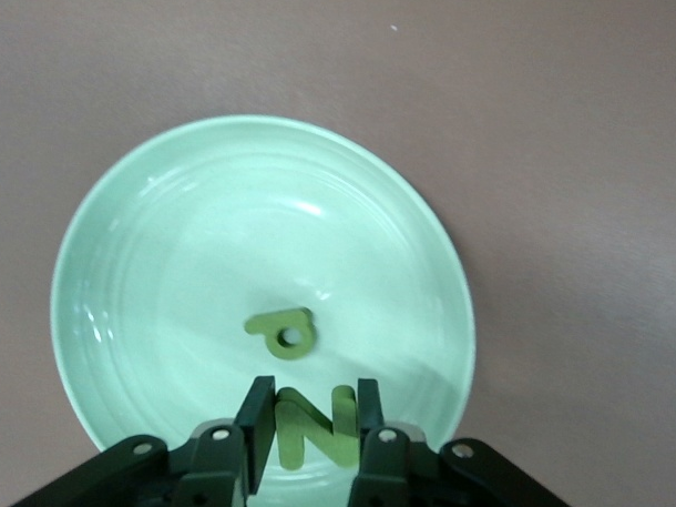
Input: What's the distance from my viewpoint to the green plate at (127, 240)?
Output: approximately 210 mm
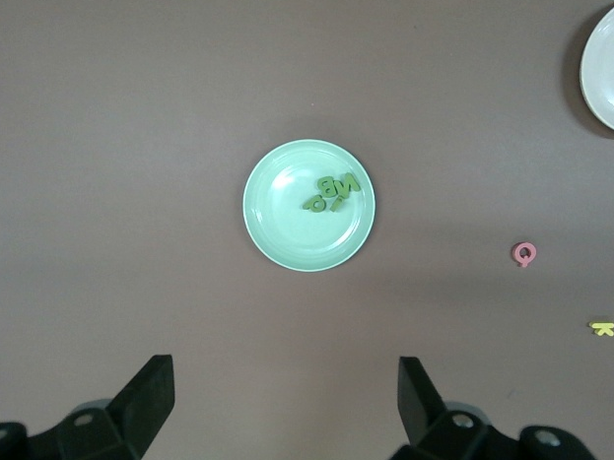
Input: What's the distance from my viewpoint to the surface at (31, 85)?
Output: approximately 600 mm
